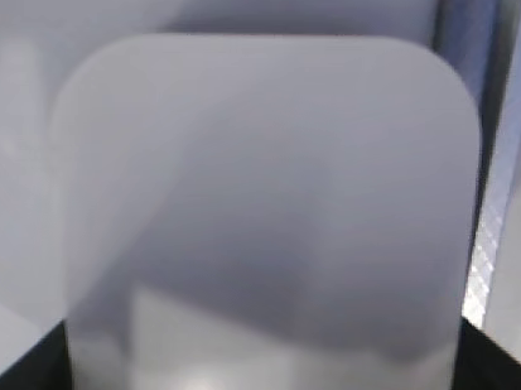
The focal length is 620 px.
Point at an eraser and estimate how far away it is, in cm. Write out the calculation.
Position in the image: (264, 212)
Edges: (68, 286), (463, 286)
Size in pixels = 463 - 68 = 395 px
Physical size: about 6.1 cm
Distance = focal length * physical size / size in pixels = 620 * 6.1 / 395 = 9.6 cm
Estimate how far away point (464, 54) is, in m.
0.12
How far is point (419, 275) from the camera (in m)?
0.10
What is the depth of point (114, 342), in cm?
9.8
